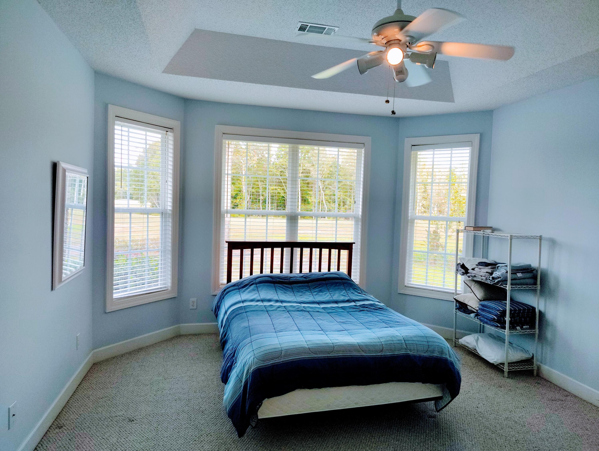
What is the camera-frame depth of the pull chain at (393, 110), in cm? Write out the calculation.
Edges: (394, 78), (393, 115)
Physical size across the view ≈ 23.3 cm
Apparent size = √((394 − 393)² + (115 − 78)²) = 37 px
Focal length ≈ 420 px
Depth = focal length × physical size / apparent size = 420 × 23.3 / 37 = 264.5 cm
